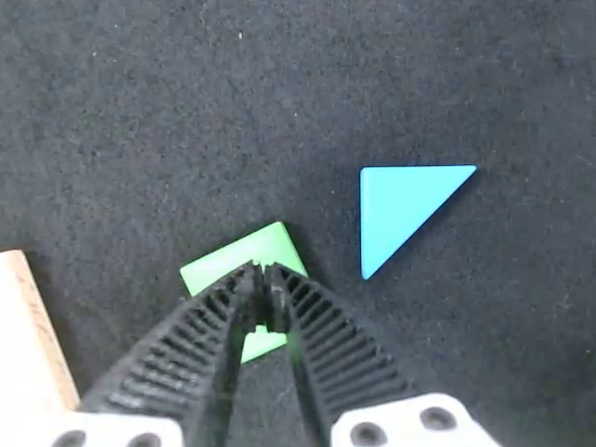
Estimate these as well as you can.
What's the distance from my viewpoint to the green square located at (271, 244)? In centimeters, please. Digits only.
14.3

quick q: the spot at pixel (140, 393) farther from cam than the spot at pixel (504, 279)? Yes or no?
No

Looking at this photo, what's the depth of the spot at pixel (321, 102)? In centimeters, please. Digits only.
14.7

what depth is the spot at pixel (299, 47) at
In centimeters, please. Digits only.
14.7

What is the true 3D distance from the spot at pixel (321, 102) to the green square located at (271, 244)? In centimeters, please. Digits only.
4.9

How far into the scene is the spot at pixel (340, 262), counting from the camera? In centimeters, please. Digits only.
14.9

what depth is the spot at pixel (261, 384) at
In centimeters, please. Digits only.
15.2

How far is it from the spot at pixel (140, 393) over to the spot at pixel (504, 279)? In centimeters, please. Digits only.
11.4

